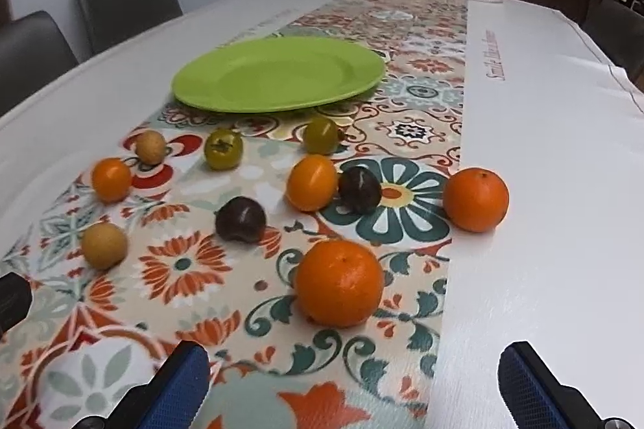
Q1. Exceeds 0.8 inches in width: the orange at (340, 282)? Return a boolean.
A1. True

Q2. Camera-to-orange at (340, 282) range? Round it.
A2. 7 inches

